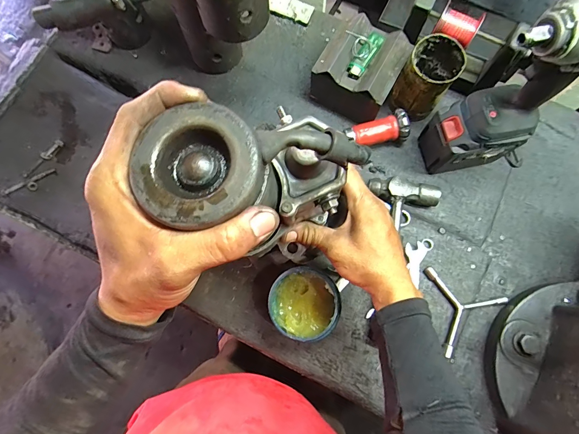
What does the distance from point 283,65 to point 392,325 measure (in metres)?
0.486

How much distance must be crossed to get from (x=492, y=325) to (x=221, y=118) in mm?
488

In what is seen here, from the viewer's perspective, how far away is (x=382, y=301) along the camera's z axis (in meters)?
0.308

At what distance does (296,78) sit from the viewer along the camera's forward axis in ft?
1.917

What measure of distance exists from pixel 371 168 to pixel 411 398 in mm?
357

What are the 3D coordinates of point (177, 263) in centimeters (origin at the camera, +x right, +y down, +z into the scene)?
(-6.1, 2.5, 17.7)

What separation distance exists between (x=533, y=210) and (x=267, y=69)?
50.5 cm

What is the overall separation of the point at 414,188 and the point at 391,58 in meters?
0.195

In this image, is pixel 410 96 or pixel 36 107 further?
pixel 36 107

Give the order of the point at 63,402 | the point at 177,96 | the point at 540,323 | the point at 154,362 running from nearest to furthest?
the point at 177,96, the point at 63,402, the point at 540,323, the point at 154,362

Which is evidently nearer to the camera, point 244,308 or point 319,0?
point 244,308

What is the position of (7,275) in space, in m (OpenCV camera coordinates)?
(-1.236, 0.256, 1.429)

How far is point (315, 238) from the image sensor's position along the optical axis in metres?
0.333

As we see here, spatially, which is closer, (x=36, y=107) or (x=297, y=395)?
(x=297, y=395)

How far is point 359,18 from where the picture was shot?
495 millimetres

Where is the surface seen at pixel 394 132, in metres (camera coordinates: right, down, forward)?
(0.165, -0.132, 0.512)

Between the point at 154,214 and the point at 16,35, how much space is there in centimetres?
273.4

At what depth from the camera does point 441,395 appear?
26.2 centimetres

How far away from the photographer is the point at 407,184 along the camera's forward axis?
0.498m

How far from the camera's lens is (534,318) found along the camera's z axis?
0.449m

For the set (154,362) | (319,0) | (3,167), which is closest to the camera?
(3,167)

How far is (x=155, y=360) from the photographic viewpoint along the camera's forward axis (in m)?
1.240

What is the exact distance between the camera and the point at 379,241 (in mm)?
311
